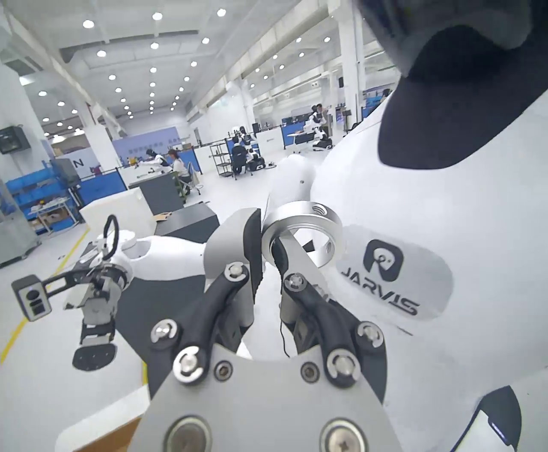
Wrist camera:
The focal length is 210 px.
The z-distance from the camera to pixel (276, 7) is 4.87 m.
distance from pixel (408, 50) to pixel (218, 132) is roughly 7.81 m
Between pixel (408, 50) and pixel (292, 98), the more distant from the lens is pixel (292, 98).
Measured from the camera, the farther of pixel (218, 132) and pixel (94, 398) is pixel (218, 132).
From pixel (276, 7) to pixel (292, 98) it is 2.38 m.
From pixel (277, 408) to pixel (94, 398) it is 2.02 m.
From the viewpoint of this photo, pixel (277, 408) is 0.05 m away.
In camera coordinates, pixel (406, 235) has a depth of 0.15 m.
